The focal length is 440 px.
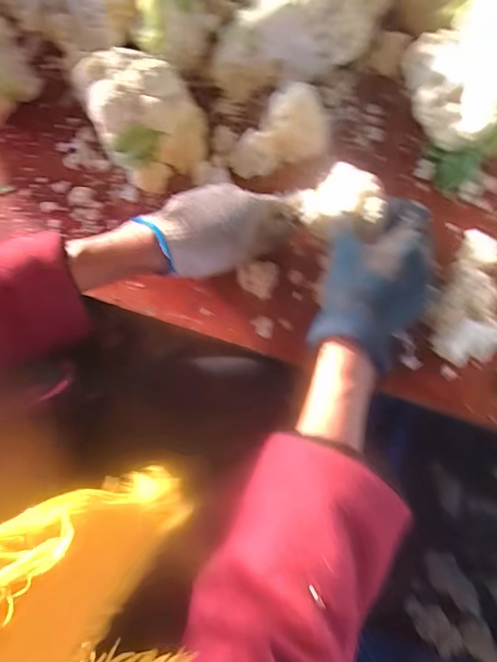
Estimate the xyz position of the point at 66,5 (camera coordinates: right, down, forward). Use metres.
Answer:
(-0.196, -0.349, 0.474)

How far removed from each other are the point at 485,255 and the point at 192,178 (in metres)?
0.298

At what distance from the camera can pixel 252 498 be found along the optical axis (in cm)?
32.0

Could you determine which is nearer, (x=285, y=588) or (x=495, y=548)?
(x=285, y=588)

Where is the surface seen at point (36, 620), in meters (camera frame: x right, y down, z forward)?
(-0.068, 0.093, 0.141)

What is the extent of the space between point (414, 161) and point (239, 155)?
0.614 feet

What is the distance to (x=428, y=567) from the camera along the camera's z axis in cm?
65.5

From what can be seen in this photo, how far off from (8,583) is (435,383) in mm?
365

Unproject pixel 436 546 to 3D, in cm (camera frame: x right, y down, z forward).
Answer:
(28.3, 32.4, 66.5)

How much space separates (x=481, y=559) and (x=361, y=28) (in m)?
0.709

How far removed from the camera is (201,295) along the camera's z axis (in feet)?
1.406

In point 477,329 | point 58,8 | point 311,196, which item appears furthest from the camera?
point 58,8

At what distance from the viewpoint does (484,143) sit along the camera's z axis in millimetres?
425

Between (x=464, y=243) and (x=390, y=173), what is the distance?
114mm

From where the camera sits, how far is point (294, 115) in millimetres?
440

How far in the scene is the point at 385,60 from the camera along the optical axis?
49.4 centimetres

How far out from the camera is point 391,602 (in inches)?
25.45

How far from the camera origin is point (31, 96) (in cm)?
49.0

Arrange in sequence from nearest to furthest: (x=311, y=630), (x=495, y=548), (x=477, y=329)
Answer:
(x=311, y=630) → (x=477, y=329) → (x=495, y=548)

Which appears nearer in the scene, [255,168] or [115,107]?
[115,107]

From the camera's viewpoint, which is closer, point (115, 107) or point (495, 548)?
point (115, 107)

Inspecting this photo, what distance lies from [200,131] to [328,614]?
1.457ft

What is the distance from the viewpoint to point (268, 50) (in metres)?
0.444
